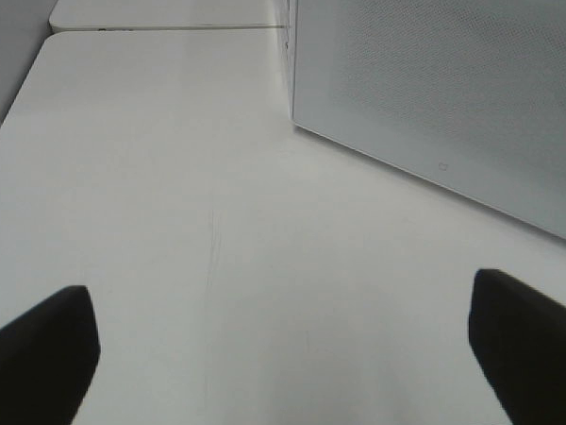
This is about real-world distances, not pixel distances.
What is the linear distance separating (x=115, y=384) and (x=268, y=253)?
0.520 ft

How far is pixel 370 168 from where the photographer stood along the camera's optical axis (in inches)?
19.00

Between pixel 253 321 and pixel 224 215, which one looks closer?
pixel 253 321

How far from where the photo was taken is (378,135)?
0.43 metres

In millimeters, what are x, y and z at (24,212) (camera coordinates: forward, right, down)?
(455, -249, 0)

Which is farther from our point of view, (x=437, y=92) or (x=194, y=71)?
(x=194, y=71)

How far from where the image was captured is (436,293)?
39.6cm

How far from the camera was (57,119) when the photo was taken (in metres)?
0.54

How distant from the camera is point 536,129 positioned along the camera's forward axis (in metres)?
0.33

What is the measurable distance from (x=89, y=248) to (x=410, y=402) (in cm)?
30.0

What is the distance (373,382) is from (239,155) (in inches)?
10.52

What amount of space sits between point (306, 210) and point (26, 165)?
29.9 centimetres

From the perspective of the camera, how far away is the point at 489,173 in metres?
0.39

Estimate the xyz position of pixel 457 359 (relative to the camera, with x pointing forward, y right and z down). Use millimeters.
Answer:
(360, 133, 111)

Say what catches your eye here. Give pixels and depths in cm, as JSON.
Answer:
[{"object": "door panel", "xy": [439, 76], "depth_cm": 34.0}]

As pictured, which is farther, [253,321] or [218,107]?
[218,107]

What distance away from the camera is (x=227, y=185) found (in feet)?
1.56

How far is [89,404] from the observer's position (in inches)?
13.46
